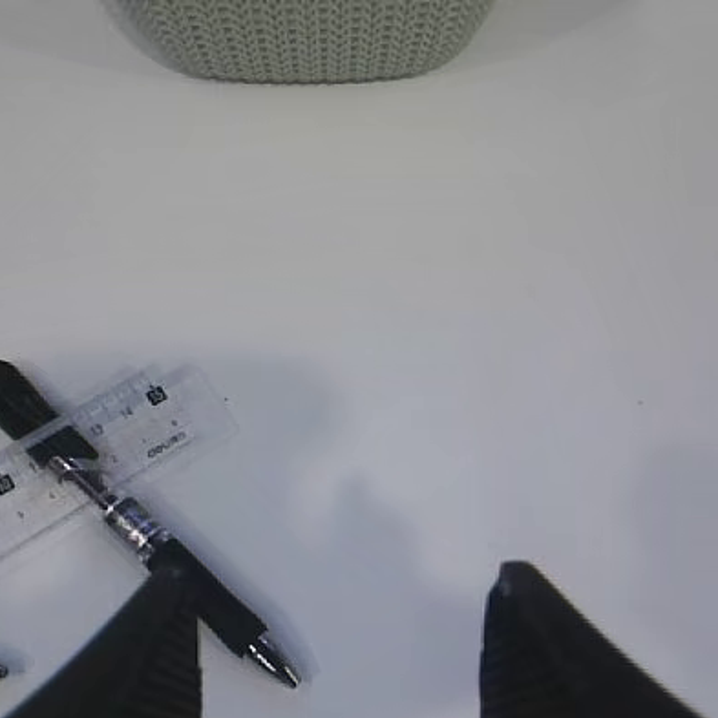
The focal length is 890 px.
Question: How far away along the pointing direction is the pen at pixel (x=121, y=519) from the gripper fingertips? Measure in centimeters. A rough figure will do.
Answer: 12 cm

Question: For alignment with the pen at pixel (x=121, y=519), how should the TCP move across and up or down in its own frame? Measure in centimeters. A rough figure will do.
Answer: 6 cm left and 6 cm down

